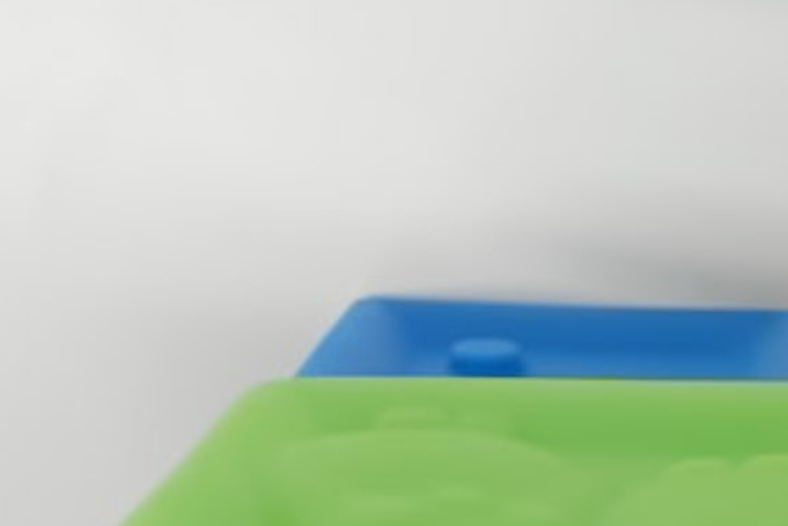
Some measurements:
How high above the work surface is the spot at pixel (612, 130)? approximately 0 millimetres
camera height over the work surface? approximately 160 millimetres
